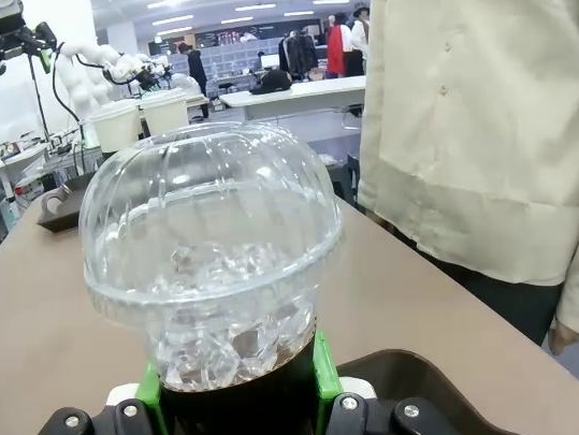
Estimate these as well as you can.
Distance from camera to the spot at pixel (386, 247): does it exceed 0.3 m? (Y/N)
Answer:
Y
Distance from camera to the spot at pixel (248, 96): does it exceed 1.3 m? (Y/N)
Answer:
Y
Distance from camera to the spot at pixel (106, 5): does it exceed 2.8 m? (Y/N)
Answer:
Y
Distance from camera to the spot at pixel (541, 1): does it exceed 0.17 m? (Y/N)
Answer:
Y
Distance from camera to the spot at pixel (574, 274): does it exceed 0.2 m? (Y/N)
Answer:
Y
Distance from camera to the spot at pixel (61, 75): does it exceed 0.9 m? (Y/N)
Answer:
Y
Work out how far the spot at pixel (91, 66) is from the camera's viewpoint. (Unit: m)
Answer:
Maybe 2.20 m.
